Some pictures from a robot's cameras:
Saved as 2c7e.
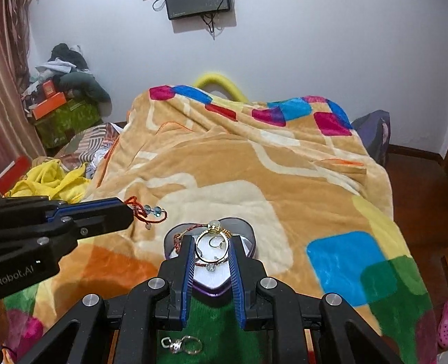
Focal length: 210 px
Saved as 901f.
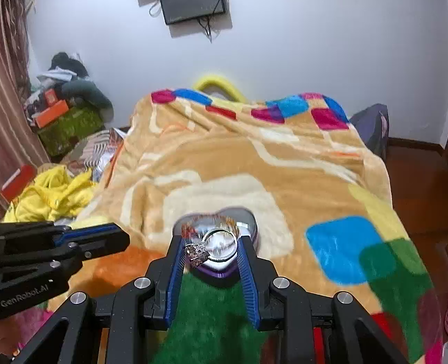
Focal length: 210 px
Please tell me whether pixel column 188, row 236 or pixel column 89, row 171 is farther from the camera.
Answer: Pixel column 89, row 171 is the more distant one.
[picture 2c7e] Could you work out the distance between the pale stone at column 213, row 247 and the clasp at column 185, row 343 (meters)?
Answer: Somewhere around 0.110 meters.
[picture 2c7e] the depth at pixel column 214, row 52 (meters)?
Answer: Close to 1.205 meters.
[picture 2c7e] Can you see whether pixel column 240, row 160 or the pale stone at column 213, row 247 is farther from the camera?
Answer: Probably pixel column 240, row 160.
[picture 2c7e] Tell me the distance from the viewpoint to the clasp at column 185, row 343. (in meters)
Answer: Maybe 0.153 meters.
